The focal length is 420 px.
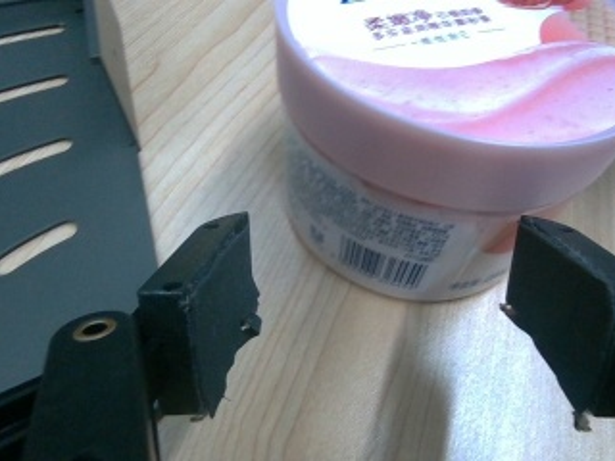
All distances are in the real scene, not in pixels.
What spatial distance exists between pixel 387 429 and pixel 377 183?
0.221ft

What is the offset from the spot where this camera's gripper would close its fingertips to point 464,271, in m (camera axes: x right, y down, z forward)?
(0.025, 0.004, 0.003)

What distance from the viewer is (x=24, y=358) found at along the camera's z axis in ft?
0.392

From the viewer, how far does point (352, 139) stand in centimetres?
8.8

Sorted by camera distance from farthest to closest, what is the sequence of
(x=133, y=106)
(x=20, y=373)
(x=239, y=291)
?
(x=133, y=106), (x=20, y=373), (x=239, y=291)

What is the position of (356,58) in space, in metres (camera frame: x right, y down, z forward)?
(0.011, -0.037, 0.088)

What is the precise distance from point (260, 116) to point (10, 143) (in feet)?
0.306

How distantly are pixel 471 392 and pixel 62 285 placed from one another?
0.125 metres

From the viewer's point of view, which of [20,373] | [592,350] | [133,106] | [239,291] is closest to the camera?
[592,350]

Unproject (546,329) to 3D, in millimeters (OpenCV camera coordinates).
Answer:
(47, 20, 78)

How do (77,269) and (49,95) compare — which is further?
(49,95)

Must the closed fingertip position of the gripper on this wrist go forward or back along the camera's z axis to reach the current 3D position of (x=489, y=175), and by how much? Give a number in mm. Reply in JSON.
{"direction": "back", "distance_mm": 30}

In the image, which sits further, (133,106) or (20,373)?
(133,106)

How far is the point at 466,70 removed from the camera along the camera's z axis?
3.45 inches

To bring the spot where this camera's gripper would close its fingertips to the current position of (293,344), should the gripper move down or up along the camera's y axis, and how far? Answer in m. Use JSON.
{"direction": "down", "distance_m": 0.026}

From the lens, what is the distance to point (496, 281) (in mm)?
130

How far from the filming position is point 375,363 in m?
0.121

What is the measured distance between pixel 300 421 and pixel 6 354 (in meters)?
0.082

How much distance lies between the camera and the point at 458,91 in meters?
0.084

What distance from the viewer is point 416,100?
8.2 centimetres

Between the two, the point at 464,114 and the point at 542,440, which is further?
the point at 542,440

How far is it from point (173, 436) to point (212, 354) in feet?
0.159

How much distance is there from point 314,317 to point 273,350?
1.6 cm

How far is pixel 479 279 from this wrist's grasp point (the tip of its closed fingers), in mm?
34

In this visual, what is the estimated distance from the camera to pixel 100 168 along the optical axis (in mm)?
158

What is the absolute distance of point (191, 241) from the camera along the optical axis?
0.283ft

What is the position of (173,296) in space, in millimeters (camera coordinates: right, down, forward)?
(-21, 11, 68)
